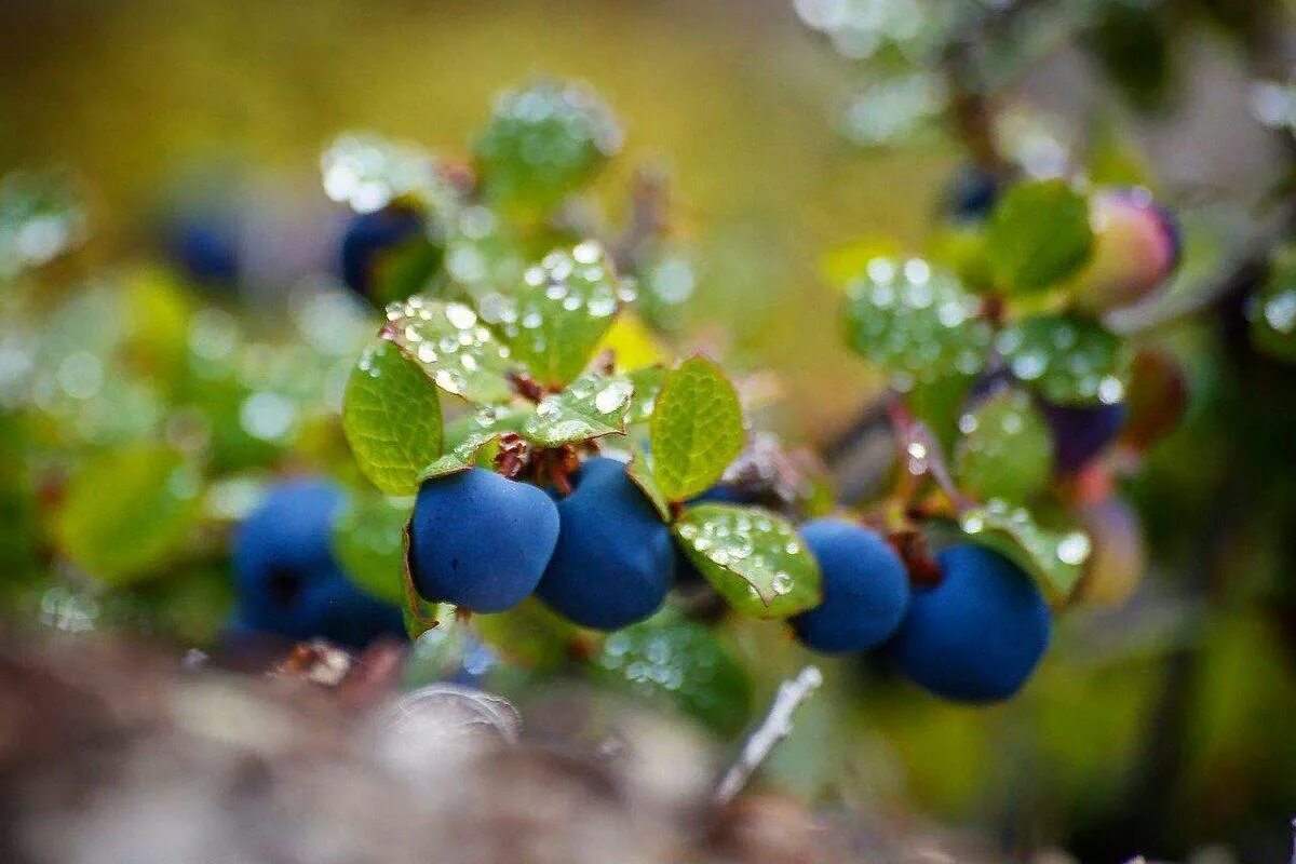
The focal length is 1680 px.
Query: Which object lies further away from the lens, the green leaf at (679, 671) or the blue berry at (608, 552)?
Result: Comparing the blue berry at (608, 552) and the green leaf at (679, 671), the more distant object is the green leaf.
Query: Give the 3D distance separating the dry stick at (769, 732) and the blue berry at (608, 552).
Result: A string stretched from the dry stick at (769, 732) to the blue berry at (608, 552) would measure 17 mm.
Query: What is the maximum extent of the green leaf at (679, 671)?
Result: Measured along its longest side, the green leaf at (679, 671) is about 11 mm.
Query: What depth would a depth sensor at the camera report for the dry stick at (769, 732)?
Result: The camera sees the dry stick at (769, 732) at a depth of 98 mm.
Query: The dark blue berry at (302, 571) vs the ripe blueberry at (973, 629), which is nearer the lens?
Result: When the dark blue berry at (302, 571) and the ripe blueberry at (973, 629) are compared by distance to the camera, the closer is the ripe blueberry.
